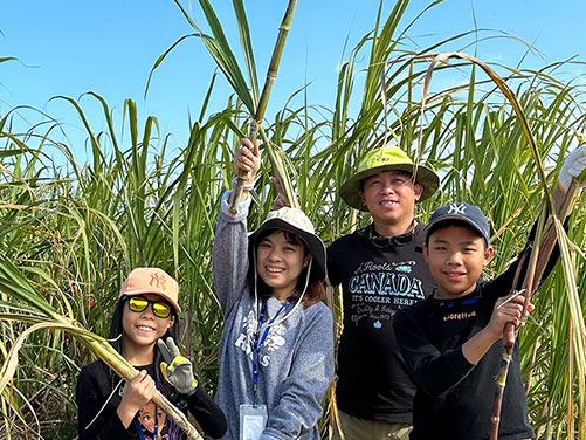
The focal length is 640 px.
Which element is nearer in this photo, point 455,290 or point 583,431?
point 583,431

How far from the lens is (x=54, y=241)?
102 inches

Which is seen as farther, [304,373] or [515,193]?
[515,193]

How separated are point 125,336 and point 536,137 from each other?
1593 millimetres

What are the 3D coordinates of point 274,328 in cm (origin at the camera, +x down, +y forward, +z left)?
(28, 166, 5)

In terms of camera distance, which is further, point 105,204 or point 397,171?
point 105,204

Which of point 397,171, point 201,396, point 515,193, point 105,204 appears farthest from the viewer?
point 105,204

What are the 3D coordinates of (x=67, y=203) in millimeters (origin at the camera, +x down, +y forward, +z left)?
(-67, 2483, 891)

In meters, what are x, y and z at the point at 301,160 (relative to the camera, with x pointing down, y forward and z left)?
(-0.22, 2.37, -0.03)

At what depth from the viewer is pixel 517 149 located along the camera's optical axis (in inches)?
87.1

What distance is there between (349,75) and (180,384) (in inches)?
50.8

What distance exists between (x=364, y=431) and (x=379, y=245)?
1.83 ft

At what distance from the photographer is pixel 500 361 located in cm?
153

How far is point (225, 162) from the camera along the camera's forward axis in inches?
94.9

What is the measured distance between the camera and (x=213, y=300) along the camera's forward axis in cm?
230

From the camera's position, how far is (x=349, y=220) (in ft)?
7.33

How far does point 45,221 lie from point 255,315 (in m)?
1.35

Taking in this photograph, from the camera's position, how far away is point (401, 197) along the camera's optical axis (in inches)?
73.0

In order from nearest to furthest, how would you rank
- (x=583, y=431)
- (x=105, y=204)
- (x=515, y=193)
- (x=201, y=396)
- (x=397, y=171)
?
(x=583, y=431), (x=201, y=396), (x=397, y=171), (x=515, y=193), (x=105, y=204)

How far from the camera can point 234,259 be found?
5.82 ft

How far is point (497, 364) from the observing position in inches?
60.0

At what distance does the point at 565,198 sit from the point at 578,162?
248mm

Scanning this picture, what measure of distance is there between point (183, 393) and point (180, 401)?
0.16 meters
